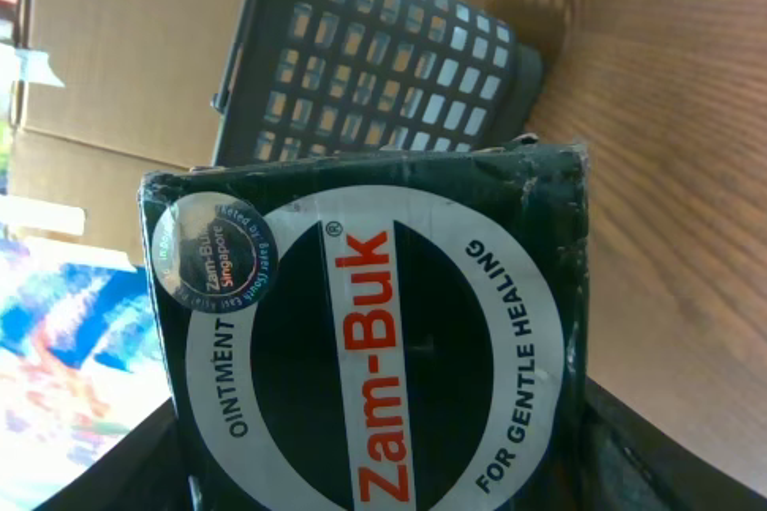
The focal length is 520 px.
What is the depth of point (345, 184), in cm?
6.7
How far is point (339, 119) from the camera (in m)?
0.439
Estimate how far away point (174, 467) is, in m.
0.067
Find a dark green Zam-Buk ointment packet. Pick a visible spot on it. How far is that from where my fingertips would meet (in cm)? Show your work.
Where the fingertips would meet: at (364, 412), depth ~ 9.5 cm
Dark green Zam-Buk ointment packet: at (367, 280), depth ~ 6.8 cm
Forward = object depth - fingertip depth = 6.8 - 9.5 = -2.7 cm
Right of the fingertips ~ 0.1 cm
Down from the fingertips ~ -2.7 cm
Total distance = sqrt(forward**2 + right**2 + down**2) = sqrt((-2.7)**2 + 0.1**2 + (-2.7)**2) = 3.8 cm
